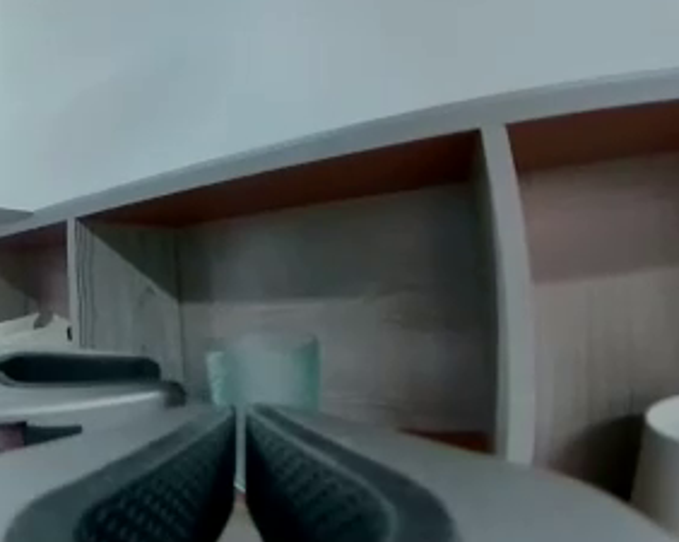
Question: Compute the depth of the spot at pixel (379, 99) in camera coordinates.
(A) 16.9 cm (B) 31.4 cm
Answer: (B) 31.4 cm

Question: The spot at pixel (444, 6) and the spot at pixel (56, 410): which one is nearer to the camera?
(A) the spot at pixel (444, 6) (B) the spot at pixel (56, 410)
Answer: (B) the spot at pixel (56, 410)

Question: Is the spot at pixel (133, 95) or is the spot at pixel (393, 326) the farther one from the camera?
(A) the spot at pixel (393, 326) (B) the spot at pixel (133, 95)
Answer: (B) the spot at pixel (133, 95)

